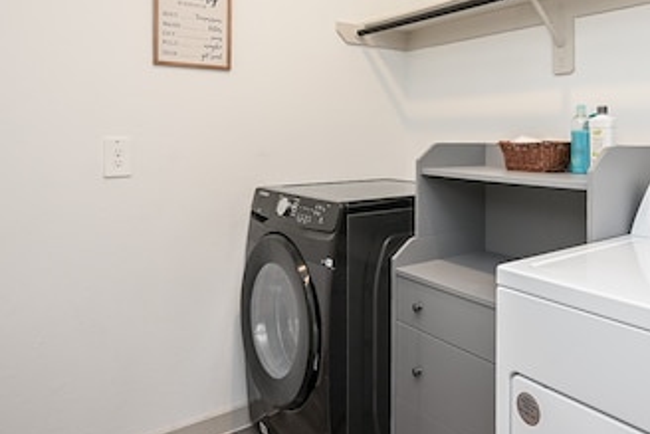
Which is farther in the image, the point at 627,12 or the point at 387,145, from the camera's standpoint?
the point at 387,145

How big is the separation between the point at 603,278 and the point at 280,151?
1566 mm

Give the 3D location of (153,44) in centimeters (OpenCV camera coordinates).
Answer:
(-60, -64, 198)

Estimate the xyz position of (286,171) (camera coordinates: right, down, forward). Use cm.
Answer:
(-14, -21, 231)

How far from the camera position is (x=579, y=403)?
0.92m

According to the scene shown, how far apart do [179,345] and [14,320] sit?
53 centimetres

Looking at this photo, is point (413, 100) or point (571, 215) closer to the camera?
point (571, 215)

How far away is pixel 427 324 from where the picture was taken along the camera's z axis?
5.41ft

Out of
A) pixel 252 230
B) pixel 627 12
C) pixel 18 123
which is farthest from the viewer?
pixel 252 230

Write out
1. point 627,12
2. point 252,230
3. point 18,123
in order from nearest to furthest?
point 627,12 → point 18,123 → point 252,230

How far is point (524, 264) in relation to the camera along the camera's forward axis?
108 centimetres

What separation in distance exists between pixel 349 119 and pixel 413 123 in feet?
1.13

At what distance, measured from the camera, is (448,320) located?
155cm

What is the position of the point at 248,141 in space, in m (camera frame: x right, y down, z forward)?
(-0.29, -0.32, 2.21)

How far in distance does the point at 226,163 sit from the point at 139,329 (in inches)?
26.2

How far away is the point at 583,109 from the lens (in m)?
1.42

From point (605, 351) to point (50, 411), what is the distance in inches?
72.0

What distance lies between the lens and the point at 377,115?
8.16 feet

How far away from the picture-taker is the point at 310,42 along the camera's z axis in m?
2.27

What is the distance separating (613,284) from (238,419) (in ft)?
5.92

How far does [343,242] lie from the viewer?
1703mm

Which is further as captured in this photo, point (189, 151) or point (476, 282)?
point (189, 151)

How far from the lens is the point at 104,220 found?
6.62 ft
